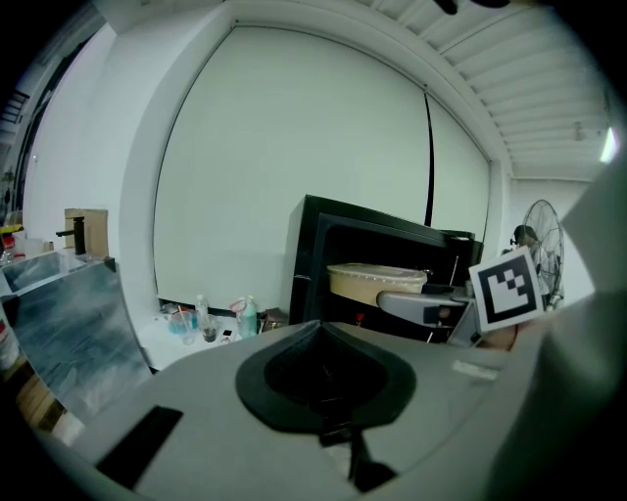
The Euclidean distance from the container seen at (377, 283) to the spot at pixel (372, 175) measures 81.8 cm.
The Euclidean distance from the spot at pixel (266, 322) to the spot at pixel (216, 257) measures 42.1 cm.
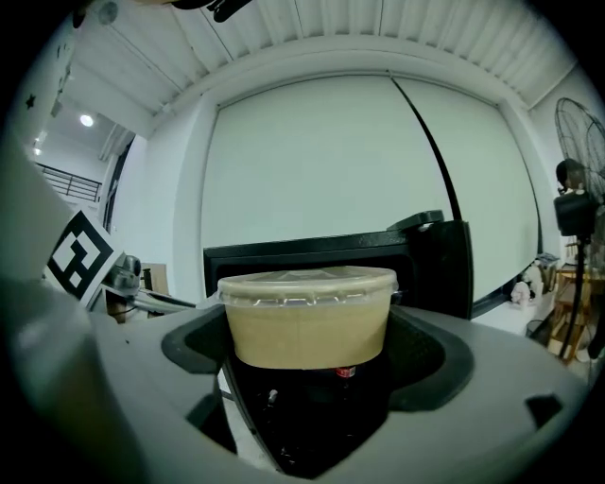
The Euclidean distance from the container seen at (307, 317) to the spot at pixel (258, 125) measures 138.1 cm.
The Euclidean distance from the spot at pixel (415, 207) to the spot at pixel (343, 343) measures 86.8 cm.
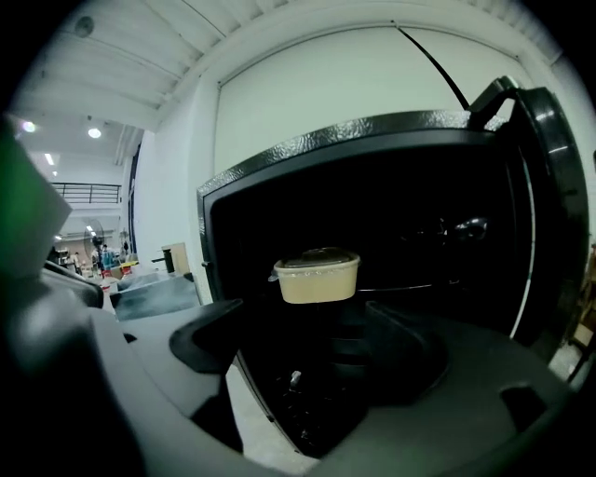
The Euclidean distance from the spot at pixel (220, 118) to the spot at pixel (202, 284) measures 138.4 cm.
The Euclidean distance from the spot at pixel (245, 115) to the spot at pixel (333, 147) measures 120.9 cm.
